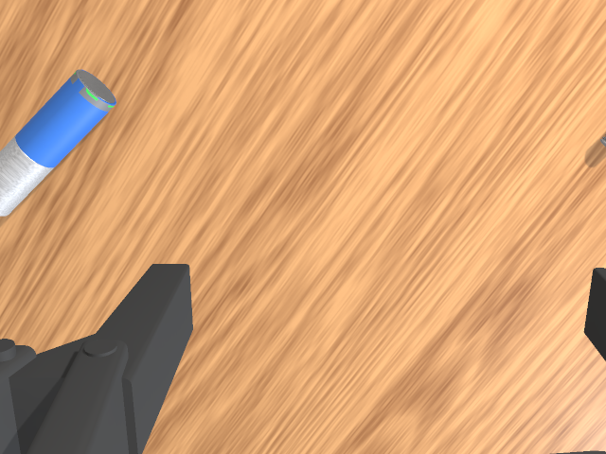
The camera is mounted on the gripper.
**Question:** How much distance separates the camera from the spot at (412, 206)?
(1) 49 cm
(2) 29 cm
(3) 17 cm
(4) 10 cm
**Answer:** (2) 29 cm

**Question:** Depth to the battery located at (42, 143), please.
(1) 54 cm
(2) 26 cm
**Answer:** (2) 26 cm

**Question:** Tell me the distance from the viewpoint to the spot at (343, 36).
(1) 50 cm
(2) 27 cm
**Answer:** (2) 27 cm

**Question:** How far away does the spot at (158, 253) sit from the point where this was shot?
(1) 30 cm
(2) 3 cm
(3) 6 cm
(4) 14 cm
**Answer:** (1) 30 cm

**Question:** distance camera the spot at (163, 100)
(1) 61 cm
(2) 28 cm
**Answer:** (2) 28 cm

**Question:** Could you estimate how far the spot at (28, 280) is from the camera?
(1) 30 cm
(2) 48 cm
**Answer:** (1) 30 cm

